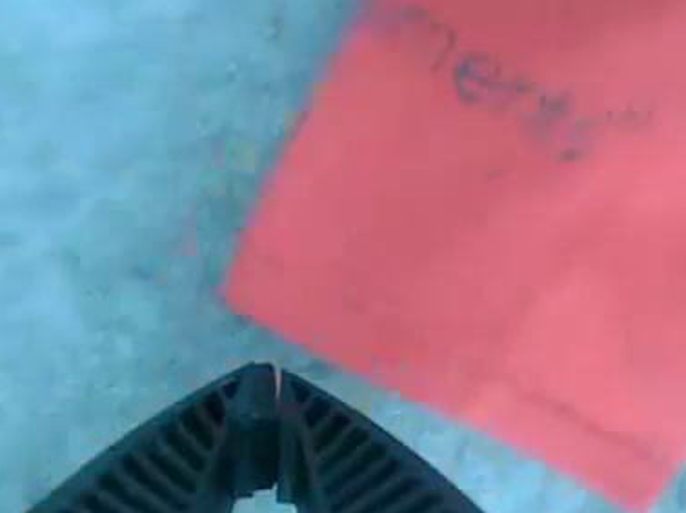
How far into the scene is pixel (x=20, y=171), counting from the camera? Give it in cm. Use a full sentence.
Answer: The camera is separated from pixel (x=20, y=171) by 22.6 cm.
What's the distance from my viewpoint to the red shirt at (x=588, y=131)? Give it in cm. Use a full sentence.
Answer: In camera coordinates, the red shirt at (x=588, y=131) has a depth of 22.3 cm.
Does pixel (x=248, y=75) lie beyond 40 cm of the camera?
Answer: No
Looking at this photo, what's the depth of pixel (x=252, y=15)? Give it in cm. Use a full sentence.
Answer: The estimated depth of pixel (x=252, y=15) from the camera is 22.1 cm.
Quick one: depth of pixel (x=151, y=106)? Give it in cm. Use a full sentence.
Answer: The distance between the camera and pixel (x=151, y=106) comes out to 22.5 cm.
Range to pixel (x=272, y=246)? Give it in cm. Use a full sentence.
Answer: The picture puts pixel (x=272, y=246) at a depth of 21.3 cm.
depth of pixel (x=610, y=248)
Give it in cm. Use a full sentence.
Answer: The camera is separated from pixel (x=610, y=248) by 23.2 cm.
